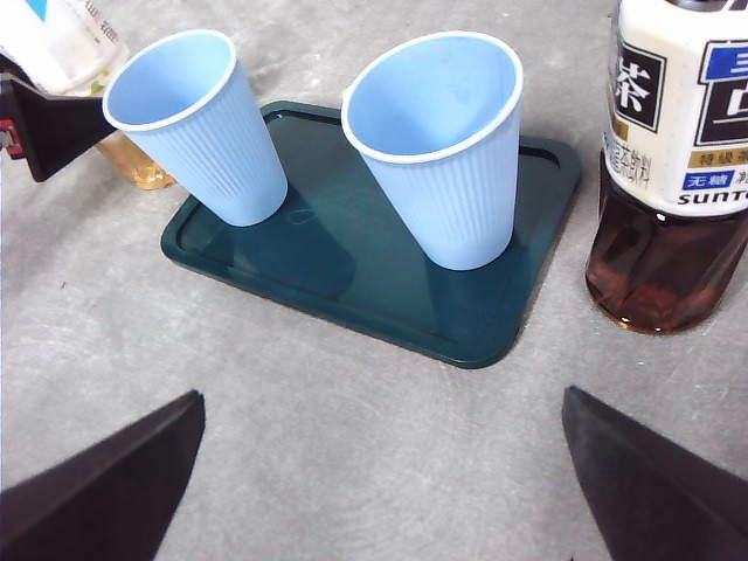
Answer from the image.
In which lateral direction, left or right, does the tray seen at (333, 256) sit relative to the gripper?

left

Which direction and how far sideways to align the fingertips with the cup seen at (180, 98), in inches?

5.3 in to the left

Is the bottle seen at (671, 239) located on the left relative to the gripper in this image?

no

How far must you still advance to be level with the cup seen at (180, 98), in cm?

26.4 cm

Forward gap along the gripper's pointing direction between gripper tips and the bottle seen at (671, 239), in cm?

9.1 cm

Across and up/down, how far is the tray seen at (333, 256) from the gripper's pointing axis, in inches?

1.3 in to the left, 1.6 in down

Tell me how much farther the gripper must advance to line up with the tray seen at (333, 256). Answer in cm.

22.5 cm

